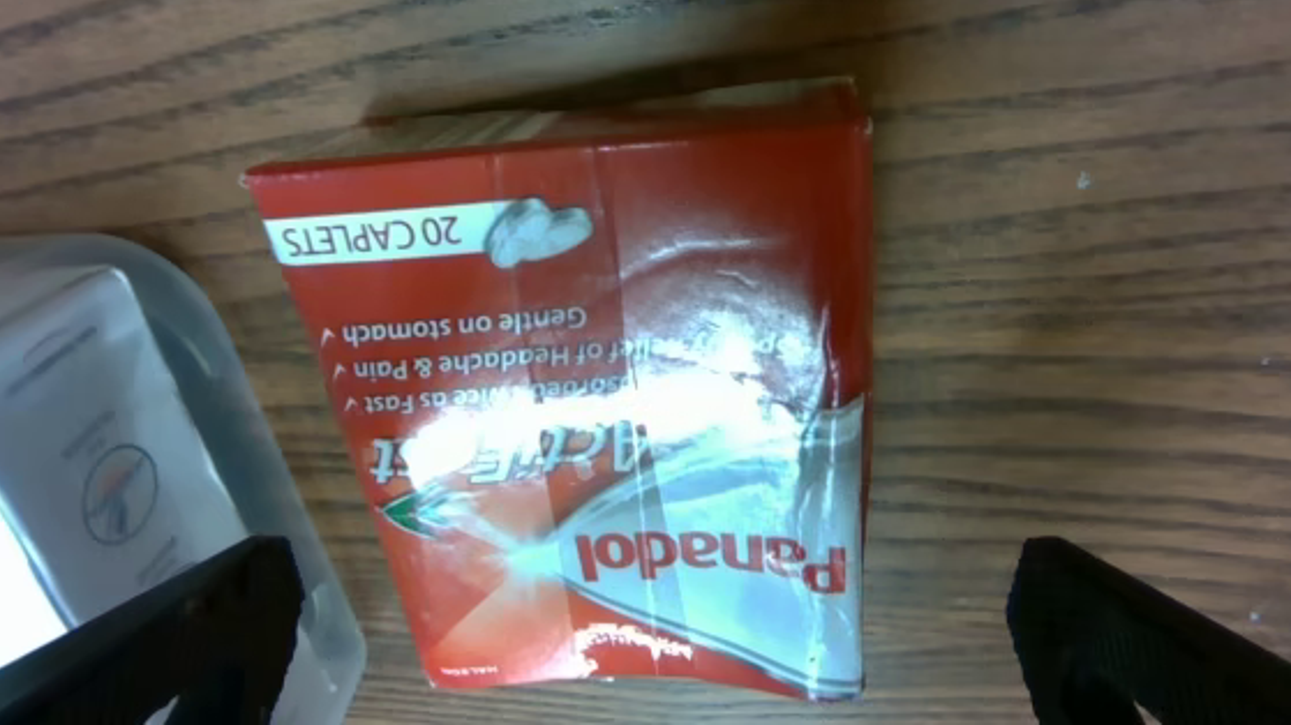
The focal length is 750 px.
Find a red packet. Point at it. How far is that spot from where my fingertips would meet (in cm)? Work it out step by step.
Where the fingertips would meet: at (643, 581), depth ≈ 9.5 cm
Red packet: at (583, 275), depth ≈ 8.5 cm
Ahead = object depth − fingertip depth = 8.5 − 9.5 = -1.0 cm
Right of the fingertips ≈ -0.7 cm
Down from the fingertips ≈ -3.8 cm
Straight-line distance = √(ahead² + right² + down²) = √((-1.0)² + (-0.7)² + (-3.8)²) = 4.0 cm
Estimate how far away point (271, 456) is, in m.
0.141
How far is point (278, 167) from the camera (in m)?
0.085
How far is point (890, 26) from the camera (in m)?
0.096
